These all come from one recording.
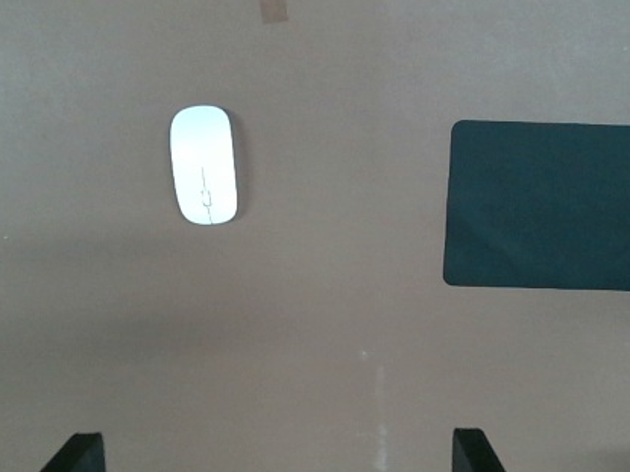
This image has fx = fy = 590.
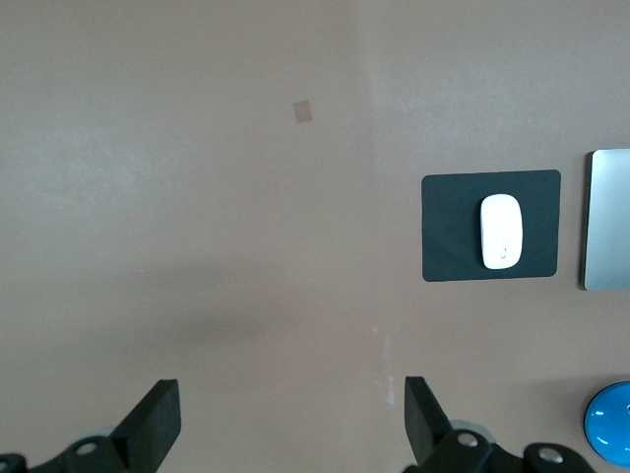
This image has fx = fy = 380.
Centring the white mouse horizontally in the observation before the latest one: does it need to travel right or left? right
